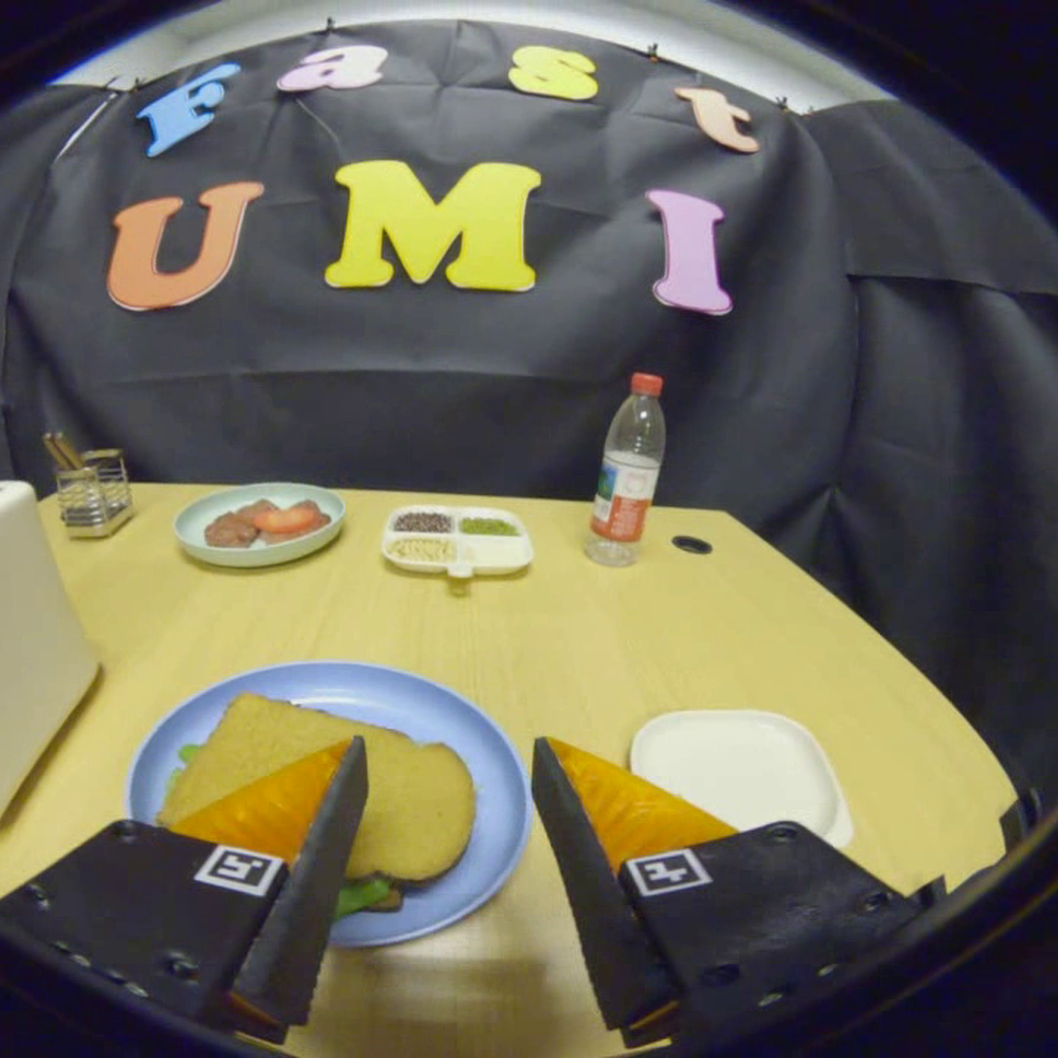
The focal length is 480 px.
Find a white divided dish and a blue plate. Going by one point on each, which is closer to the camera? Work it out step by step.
White divided dish: pixel (459, 540), depth ≈ 52.8 cm
Blue plate: pixel (488, 763), depth ≈ 22.3 cm
Depths: 22.3 < 52.8
Closer: blue plate
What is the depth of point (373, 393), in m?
0.744
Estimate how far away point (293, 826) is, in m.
0.084
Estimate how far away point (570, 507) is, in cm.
71.9
